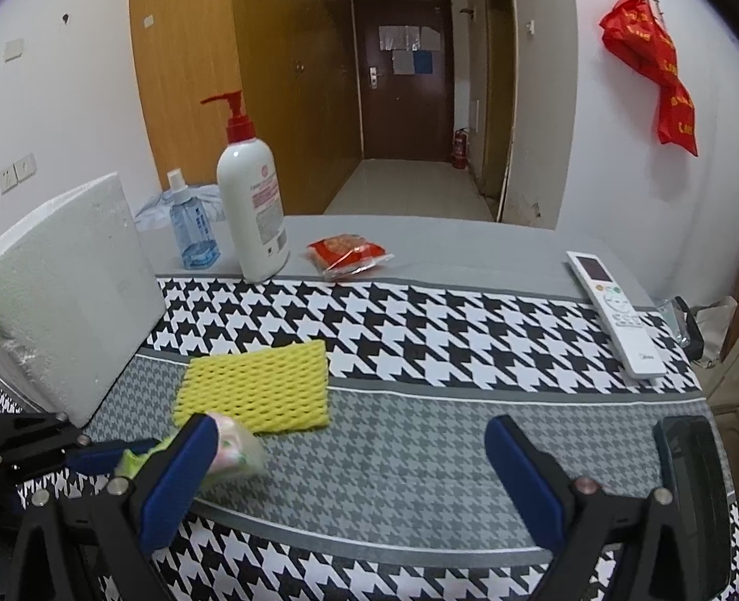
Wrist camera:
[request] Need to know the nearer one: pixel (422,491) or pixel (515,137). Format: JSON
[reply] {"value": "pixel (422,491)"}
[request] Please report the distance between the lens and pixel (509,301). Give it in centimetres. Format: JSON
[reply] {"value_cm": 29.5}
[request] depth from camera for pixel (125,204)
Give it in centimetres. Format: JSON
[reply] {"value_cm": 22.6}
[request] Pixel (239,279) to pixel (509,301), how far (centimetres)? Format: JSON
[reply] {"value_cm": 28.4}
[request] Is pixel (134,340) less than 15 centimeters from the camera? Format: JSON
[reply] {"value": false}
